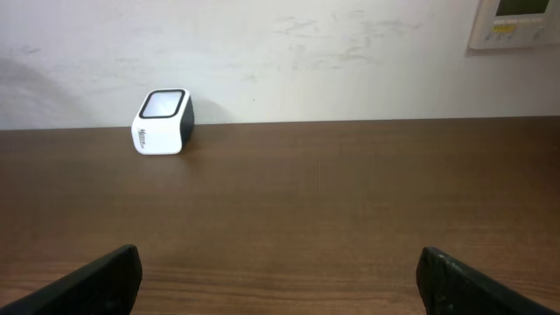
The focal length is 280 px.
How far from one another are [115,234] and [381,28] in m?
0.552

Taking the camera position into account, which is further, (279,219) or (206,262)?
(279,219)

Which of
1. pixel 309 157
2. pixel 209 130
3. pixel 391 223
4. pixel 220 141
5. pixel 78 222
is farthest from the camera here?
pixel 209 130

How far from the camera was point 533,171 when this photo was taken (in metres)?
0.426

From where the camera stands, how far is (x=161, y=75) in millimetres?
596

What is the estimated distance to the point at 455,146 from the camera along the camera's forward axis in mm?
503

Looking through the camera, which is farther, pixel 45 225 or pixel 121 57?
pixel 121 57

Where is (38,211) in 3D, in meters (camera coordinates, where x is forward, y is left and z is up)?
(0.396, 0.336, -0.077)

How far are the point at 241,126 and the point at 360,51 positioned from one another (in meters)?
0.288

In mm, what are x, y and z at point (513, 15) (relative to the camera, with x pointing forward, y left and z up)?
(502, -420, 252)

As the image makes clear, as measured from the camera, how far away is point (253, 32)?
54.4cm

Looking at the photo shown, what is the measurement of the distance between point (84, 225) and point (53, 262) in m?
0.060

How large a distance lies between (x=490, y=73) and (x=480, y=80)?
0.062 ft

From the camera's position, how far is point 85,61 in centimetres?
58.7

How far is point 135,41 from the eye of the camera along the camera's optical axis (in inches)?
22.16

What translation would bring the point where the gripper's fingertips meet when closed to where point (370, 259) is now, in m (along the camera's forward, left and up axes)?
(0.204, -0.099, -0.074)

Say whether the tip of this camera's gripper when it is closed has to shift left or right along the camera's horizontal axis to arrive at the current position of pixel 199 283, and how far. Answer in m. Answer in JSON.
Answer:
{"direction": "left", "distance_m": 0.078}

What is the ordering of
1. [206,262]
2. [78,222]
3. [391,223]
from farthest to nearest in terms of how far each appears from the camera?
[78,222]
[391,223]
[206,262]

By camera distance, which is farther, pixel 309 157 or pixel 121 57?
pixel 121 57

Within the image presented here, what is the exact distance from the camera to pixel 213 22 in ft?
1.767

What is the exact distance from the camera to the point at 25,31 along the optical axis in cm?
56.3

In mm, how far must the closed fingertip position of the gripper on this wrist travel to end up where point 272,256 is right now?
226

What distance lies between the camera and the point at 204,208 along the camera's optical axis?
38.4cm

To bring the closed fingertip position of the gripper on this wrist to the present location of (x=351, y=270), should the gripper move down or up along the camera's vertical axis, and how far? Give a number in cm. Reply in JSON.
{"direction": "down", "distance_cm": 8.1}

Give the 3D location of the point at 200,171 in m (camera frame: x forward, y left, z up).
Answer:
(0.467, 0.126, -0.026)

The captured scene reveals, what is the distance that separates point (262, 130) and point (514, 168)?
1.434 feet

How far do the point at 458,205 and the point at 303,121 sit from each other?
35.2 centimetres
